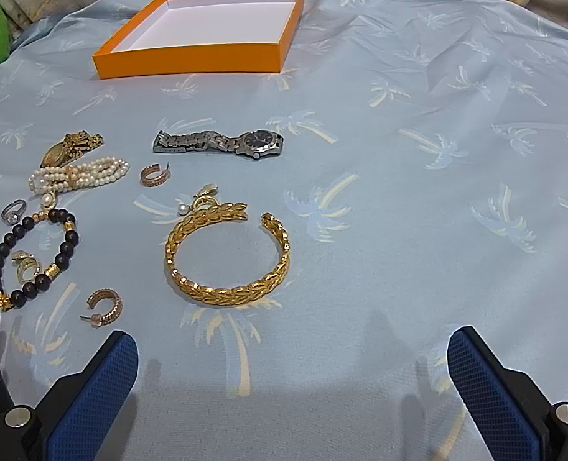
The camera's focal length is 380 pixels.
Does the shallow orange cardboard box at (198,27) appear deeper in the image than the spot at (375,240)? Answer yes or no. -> yes
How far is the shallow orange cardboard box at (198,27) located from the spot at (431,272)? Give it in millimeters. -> roughly 420 millimeters
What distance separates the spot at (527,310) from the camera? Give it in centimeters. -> That's 15.0 centimeters.
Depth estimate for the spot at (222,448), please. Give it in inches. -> It's roughly 4.6 inches from the lens.
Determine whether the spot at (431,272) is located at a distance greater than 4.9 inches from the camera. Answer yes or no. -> yes
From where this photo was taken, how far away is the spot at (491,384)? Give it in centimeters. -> I'd say 7.9 centimeters.
